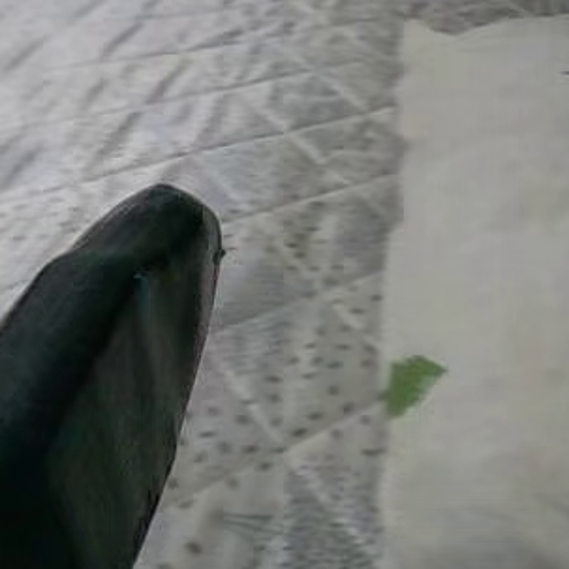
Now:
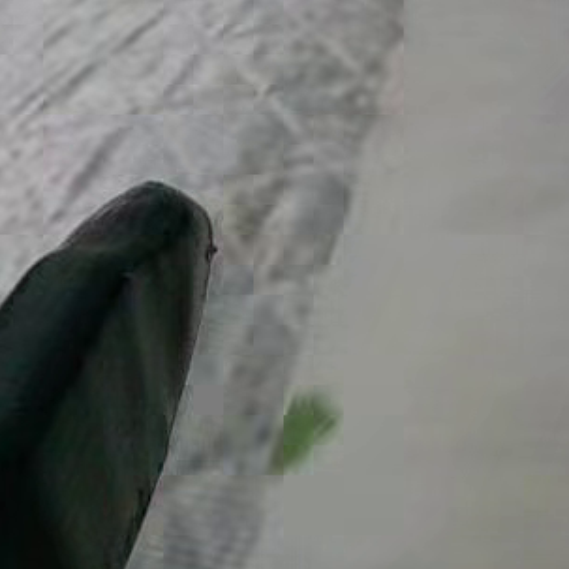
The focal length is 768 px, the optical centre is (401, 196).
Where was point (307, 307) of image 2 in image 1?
[363, 305]
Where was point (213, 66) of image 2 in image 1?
[237, 110]
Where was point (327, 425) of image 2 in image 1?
[436, 374]
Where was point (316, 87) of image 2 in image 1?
[330, 124]
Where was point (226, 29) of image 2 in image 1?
[241, 76]
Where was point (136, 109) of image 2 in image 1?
[180, 152]
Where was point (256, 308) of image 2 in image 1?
[320, 310]
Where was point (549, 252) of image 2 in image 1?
out of view
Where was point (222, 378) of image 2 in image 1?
[305, 367]
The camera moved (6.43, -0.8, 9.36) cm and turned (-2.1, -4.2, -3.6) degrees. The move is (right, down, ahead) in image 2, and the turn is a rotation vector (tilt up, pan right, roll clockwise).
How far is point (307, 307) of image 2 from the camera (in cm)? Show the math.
Same point in image 1: (363, 305)
Lens distortion: small
Corrected for the turn = (363, 305) rotated by (2.1, 4.2, 3.6) degrees = (413, 275)
Parallax in x = 413 - 307 = 106 px
Pixels from centre = 413 - 401 = 12 px
Depth = (focal length * move right - pixels from centre * move ahead) / parallax = (768 * 6.43 - 12 * 9.36) / 106 = (4938.24 - 112.32) / 106 = 4825.92 / 106 = 45.5 cm
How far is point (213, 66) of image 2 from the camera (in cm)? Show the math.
Same point in image 1: (237, 110)
Lens distortion: small
Corrected for the turn = (237, 110) rotated by (2.1, 4.2, 3.6) degrees = (301, 74)
Parallax in x = 301 - 213 = 88 px
Pixels from centre = 301 - 401 = -100 px
Depth = (focal length * move right - pixels from centre * move ahead) / parallax = (768 * 6.43 - (-100) * 9.36) / 88 = (4938.24 - (-936)) / 88 = 5874.24 / 88 = 66.8 cm
